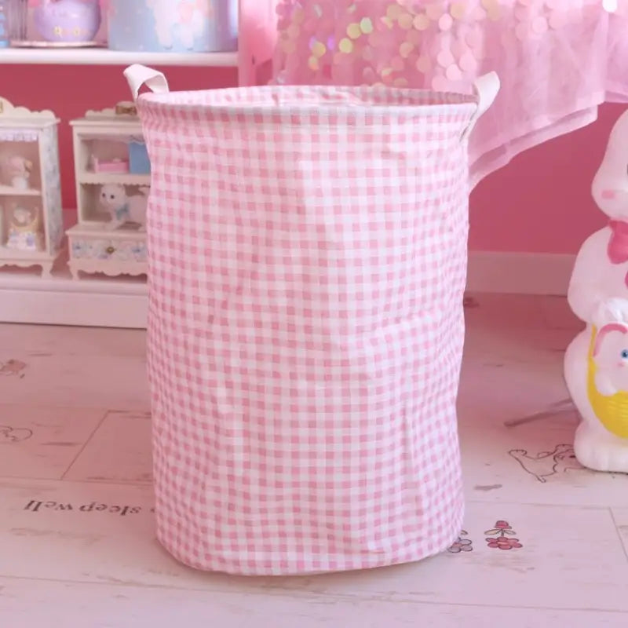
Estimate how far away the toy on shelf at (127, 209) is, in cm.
188.3
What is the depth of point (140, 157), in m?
1.815
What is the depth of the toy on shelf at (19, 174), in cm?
187.0
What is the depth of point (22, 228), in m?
1.894
